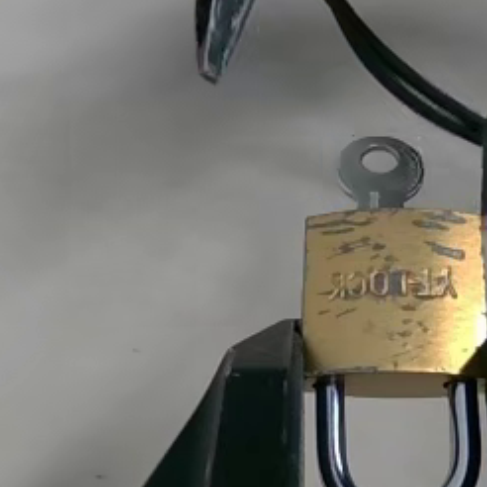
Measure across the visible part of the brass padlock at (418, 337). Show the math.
Actual size ≈ 2.2 cm
Opposite edges: (303, 337), (486, 337)
Size in pixels = 486 - 303 = 183 px
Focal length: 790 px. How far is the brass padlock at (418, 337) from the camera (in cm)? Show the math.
Depth = focal length * actual size / size in pixels = 790 * 2.2 / 183 = 9.5 cm
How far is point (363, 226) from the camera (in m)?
0.103
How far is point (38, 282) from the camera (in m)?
0.195
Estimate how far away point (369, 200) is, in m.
0.127
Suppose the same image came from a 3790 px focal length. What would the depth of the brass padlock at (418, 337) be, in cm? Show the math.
Depth = focal length * actual size / size in pixels = 3790 * 2.2 / 183 = 45.6 cm
